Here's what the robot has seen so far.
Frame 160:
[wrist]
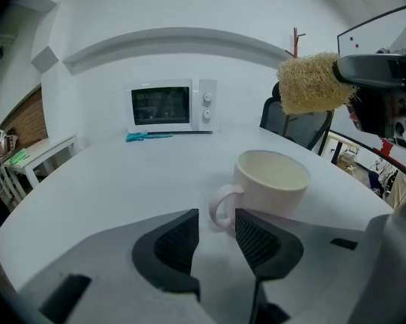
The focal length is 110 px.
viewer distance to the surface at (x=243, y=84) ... 81cm.
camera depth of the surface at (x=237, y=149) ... 38cm.
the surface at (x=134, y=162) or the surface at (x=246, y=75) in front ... The surface at (x=134, y=162).
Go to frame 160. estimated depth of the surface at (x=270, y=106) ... 71cm.
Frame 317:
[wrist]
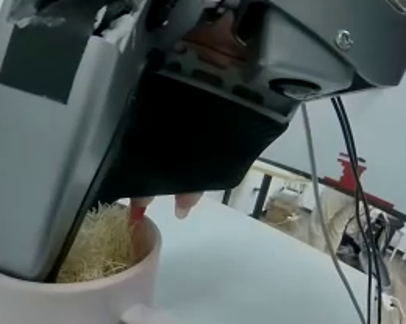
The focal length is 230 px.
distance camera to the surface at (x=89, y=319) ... 6cm.
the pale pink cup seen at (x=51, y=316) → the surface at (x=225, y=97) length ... 12cm.
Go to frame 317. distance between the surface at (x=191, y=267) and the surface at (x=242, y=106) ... 18cm.
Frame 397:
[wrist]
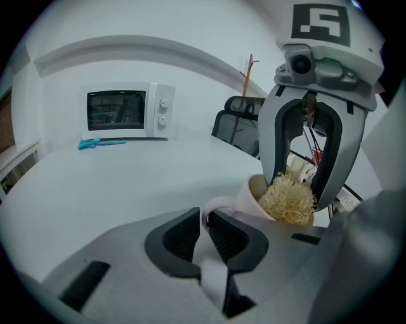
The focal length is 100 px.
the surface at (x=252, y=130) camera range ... 62cm.
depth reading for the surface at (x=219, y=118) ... 82cm.
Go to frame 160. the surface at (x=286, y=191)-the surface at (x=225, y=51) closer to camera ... The surface at (x=286, y=191).
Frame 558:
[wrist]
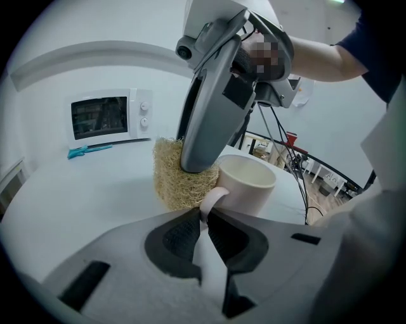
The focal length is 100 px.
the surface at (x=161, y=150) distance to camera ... 9cm.
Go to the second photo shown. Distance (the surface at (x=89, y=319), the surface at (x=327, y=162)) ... 84cm.
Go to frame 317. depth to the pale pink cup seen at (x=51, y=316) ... 5cm.
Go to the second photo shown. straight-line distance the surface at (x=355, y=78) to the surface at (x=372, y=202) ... 70cm.
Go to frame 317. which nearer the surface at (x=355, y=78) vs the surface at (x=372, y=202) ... The surface at (x=355, y=78).
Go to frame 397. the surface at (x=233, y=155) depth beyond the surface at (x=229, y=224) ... 38cm.
